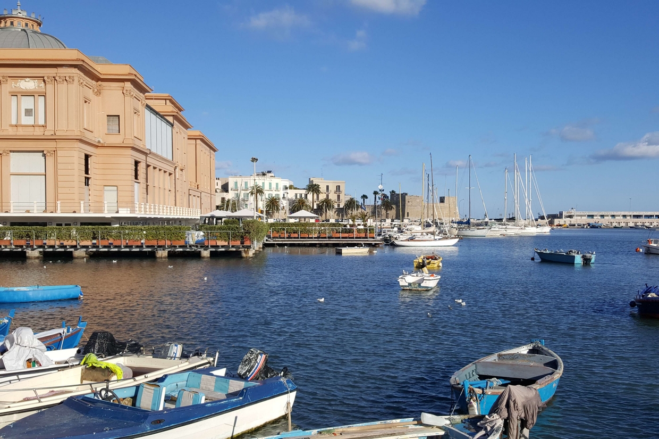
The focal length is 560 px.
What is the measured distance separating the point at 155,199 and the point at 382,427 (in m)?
61.4

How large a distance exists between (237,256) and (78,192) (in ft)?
54.9

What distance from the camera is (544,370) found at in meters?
15.8

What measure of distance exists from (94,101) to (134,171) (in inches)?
330

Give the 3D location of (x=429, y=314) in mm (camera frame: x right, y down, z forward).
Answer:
(4911, 4688, 27672)

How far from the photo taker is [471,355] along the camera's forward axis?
19.9 m

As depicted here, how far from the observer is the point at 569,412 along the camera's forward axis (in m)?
14.9

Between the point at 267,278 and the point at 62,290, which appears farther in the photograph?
the point at 267,278

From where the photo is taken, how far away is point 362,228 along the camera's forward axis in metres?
79.9

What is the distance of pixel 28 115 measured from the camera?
55.2 meters

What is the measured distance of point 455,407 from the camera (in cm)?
1395

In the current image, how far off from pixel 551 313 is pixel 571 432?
16.3 meters

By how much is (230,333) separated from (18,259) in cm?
3874

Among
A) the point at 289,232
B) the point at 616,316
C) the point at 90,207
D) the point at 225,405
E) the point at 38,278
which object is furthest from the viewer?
the point at 289,232

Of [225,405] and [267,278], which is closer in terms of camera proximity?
[225,405]

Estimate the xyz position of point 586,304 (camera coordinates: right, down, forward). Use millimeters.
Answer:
(14686, 4860, 32094)

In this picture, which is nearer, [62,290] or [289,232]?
[62,290]

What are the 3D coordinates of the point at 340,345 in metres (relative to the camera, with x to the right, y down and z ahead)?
(0.42, 4.78, 21.39)

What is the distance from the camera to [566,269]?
177 feet

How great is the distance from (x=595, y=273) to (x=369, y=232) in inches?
1366

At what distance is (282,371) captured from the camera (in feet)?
48.6

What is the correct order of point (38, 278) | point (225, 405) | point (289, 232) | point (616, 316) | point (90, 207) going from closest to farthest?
1. point (225, 405)
2. point (616, 316)
3. point (38, 278)
4. point (90, 207)
5. point (289, 232)

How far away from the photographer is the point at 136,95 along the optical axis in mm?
61969
